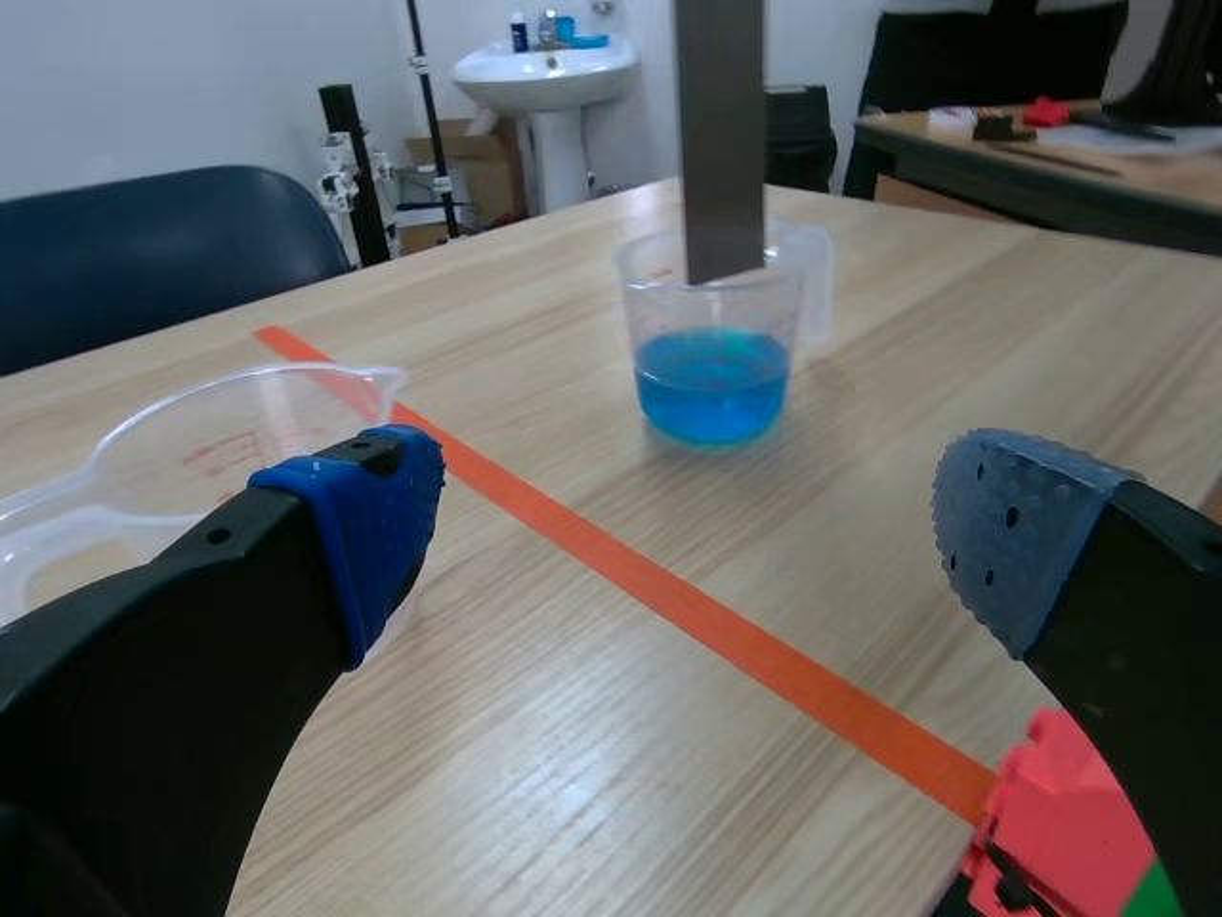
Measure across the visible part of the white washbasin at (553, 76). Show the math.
Real size ≈ 58.5 cm
Edges: (455, 81), (636, 72)
Size in the image = √((636 − 455)² + (81 − 72)²) = 181 px
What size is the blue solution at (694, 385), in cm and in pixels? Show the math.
Real size ≈ 7.2 cm
Edges: (638, 385), (785, 385)
Size in the image = 785 − 638 = 147 px
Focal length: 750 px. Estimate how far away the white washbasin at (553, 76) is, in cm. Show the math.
Depth = focal length × real size ÷ size in the image = 750 × 58.5 ÷ 181 = 242.4 cm
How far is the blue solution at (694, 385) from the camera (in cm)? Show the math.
Depth = focal length × real size ÷ size in the image = 750 × 7.2 ÷ 147 = 36.7 cm
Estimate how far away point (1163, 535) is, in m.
0.08
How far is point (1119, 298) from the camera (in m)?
0.51
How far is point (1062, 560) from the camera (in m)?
0.09
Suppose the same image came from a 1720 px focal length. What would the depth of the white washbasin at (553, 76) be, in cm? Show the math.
Depth = focal length × real size ÷ size in the image = 1720 × 58.5 ÷ 181 = 555.9 cm
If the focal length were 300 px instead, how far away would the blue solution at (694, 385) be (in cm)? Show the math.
Depth = focal length × real size ÷ size in the image = 300 × 7.2 ÷ 147 = 14.7 cm
